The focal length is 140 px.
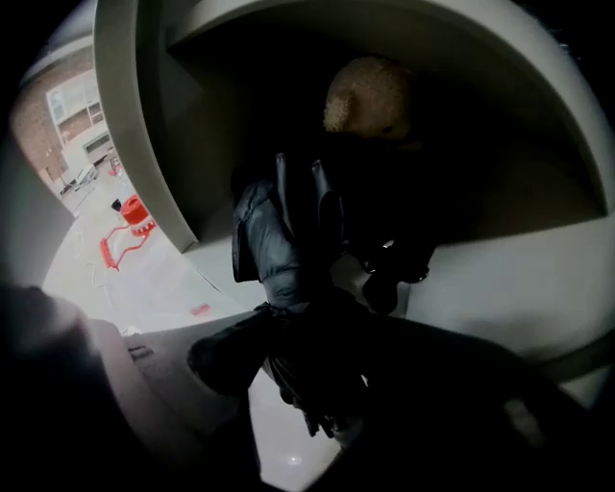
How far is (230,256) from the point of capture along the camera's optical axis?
0.510 ft

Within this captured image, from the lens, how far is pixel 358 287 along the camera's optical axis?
0.16 meters

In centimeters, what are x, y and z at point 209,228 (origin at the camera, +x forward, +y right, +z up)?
(16.2, -12.8, 1.8)

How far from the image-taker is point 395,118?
10.8 centimetres

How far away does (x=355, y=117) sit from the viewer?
4.25 inches

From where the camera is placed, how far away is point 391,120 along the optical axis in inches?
4.34

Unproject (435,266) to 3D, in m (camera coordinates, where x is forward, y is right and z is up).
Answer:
(0.141, 0.152, -0.029)

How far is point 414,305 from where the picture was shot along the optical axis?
0.14m

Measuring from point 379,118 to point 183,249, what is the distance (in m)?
0.25

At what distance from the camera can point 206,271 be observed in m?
0.14

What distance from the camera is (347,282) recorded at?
165 mm

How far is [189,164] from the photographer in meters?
0.12

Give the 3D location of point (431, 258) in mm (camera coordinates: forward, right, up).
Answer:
(154, 157, -20)

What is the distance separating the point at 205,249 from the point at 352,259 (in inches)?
7.15

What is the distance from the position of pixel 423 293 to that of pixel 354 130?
0.20 m
